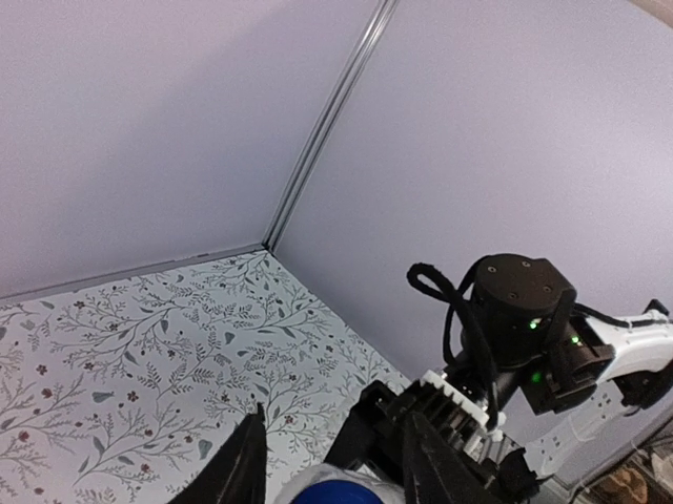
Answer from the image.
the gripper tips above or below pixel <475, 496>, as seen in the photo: Above.
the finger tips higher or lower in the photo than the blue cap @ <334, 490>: Higher.
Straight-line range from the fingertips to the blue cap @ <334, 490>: 1.9 centimetres.
